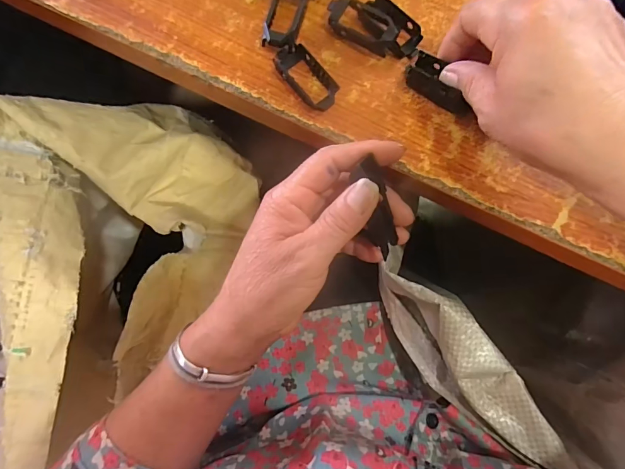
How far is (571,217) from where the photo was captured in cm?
24.1

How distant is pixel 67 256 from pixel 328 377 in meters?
0.260

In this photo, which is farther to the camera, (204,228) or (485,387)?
(204,228)

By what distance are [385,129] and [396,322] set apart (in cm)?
19.7

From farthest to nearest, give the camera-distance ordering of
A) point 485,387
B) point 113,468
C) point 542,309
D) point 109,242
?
point 109,242, point 542,309, point 485,387, point 113,468

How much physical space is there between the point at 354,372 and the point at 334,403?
0.052m

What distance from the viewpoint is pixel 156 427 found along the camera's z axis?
23.9 centimetres

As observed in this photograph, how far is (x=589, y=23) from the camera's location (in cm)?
16.9

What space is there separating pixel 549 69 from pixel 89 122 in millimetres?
391

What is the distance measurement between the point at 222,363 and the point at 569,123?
8.81 inches

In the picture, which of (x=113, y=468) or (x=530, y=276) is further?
(x=530, y=276)

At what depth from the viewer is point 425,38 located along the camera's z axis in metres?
0.266

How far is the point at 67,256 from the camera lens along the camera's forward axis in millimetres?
352

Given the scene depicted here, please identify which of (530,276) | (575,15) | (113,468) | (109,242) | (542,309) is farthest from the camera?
(109,242)

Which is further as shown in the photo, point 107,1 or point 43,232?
point 43,232

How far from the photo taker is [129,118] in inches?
16.07

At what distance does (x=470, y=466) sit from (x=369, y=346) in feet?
0.416

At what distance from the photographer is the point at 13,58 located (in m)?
0.442

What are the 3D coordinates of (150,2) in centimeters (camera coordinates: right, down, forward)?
(-11.4, -16.4, 26.9)

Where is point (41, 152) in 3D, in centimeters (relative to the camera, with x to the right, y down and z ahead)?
(-25.1, -7.6, 36.2)

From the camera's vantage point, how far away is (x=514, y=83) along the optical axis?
17.8cm

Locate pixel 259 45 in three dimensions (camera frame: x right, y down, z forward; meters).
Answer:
(-0.036, -0.131, 0.263)

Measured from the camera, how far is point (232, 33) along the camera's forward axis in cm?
26.5
